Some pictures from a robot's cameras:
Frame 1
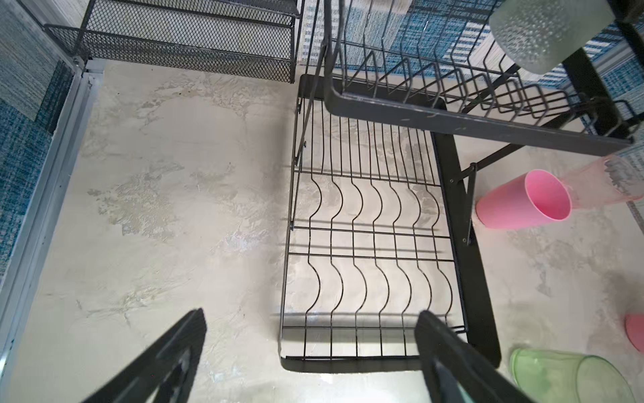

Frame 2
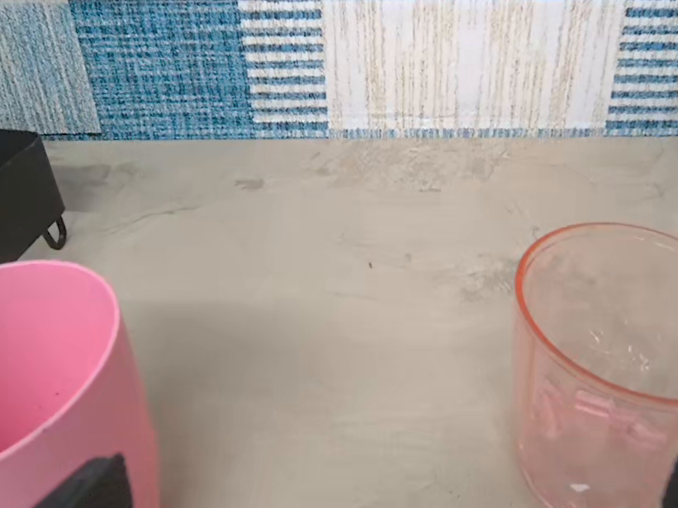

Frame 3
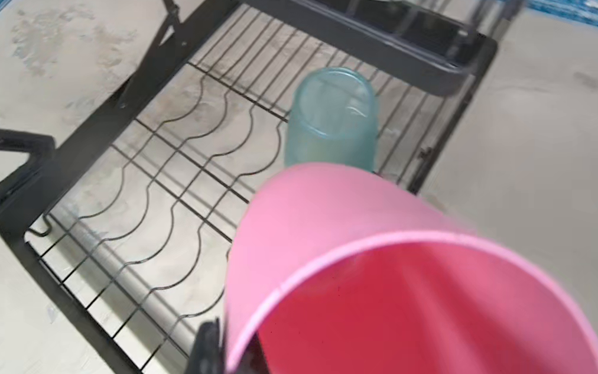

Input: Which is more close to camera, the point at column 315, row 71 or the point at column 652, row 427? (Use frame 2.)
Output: Of the two, the point at column 315, row 71 and the point at column 652, row 427, the one nearest the camera is the point at column 652, row 427.
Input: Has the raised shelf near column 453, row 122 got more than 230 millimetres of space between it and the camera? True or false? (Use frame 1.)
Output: false
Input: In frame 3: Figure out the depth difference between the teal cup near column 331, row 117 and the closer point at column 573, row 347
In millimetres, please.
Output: Behind the point at column 573, row 347, at a greater camera distance, sits the teal cup near column 331, row 117, by 185 millimetres.
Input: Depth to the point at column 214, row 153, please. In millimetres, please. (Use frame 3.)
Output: The range from the camera to the point at column 214, row 153 is 404 millimetres.
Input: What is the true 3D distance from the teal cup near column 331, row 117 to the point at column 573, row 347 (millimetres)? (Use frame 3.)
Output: The distance from the teal cup near column 331, row 117 to the point at column 573, row 347 is 203 millimetres.
